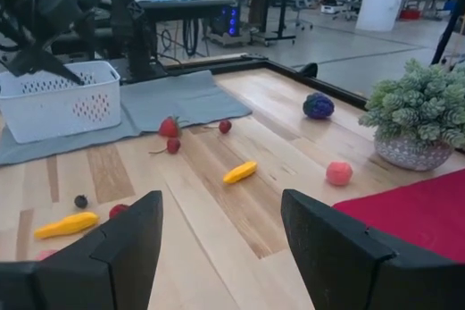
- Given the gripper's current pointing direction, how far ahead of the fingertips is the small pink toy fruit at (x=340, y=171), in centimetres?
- 24.5 centimetres
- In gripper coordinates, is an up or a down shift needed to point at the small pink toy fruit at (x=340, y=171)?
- down
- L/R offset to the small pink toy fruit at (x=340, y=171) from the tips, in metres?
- right: 0.177 metres
